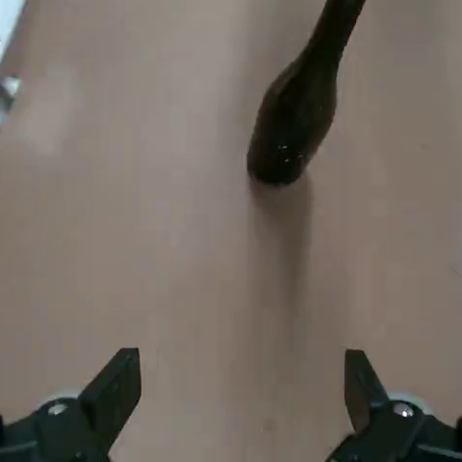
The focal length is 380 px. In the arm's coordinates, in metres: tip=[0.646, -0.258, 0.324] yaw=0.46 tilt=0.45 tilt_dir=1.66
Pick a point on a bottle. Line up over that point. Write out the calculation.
Bottle: at (297, 108)
Spot straight below the gripper: (216, 350)
Offset right in the picture ≈ 0.069 m
Offset up in the picture ≈ 0.245 m
Picture right, in the arm's axes = (cos(yaw), sin(yaw)) = (cos(0.46), sin(0.46)) = (0.896, 0.444)
Picture up, in the arm's axes = (-sin(yaw), cos(yaw)) = (-0.444, 0.896)
Move = offset right · picture right + offset up · picture up = 0.069 · (0.896, 0.444) + 0.245 · (-0.444, 0.896) = (-0.047, 0.250) m
New position = tip + move = (0.646, -0.258) + (-0.047, 0.250) = (0.599, -0.008) m
Distance to move = √((-0.047)² + 0.250²) = 0.254 m
Lined up before the move (within 0.02 m)? 0.254 ≥ 0.02, so no
